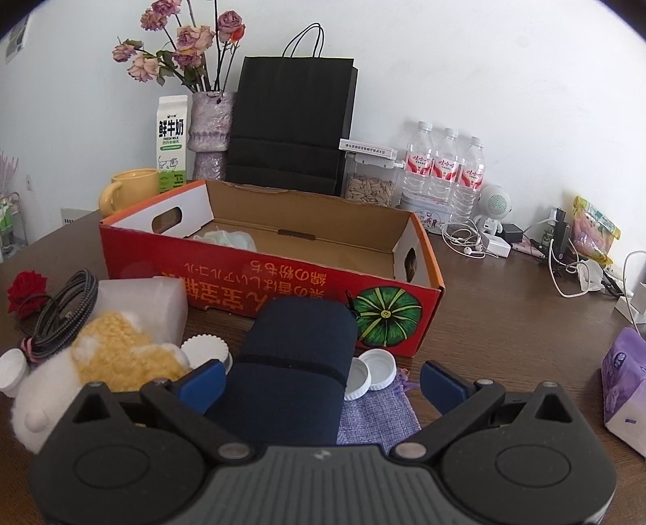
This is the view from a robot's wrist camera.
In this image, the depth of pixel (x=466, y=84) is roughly 51.4 centimetres.
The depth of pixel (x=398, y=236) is 42.2 centimetres.
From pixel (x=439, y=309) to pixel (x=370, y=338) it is 12.9 centimetres.
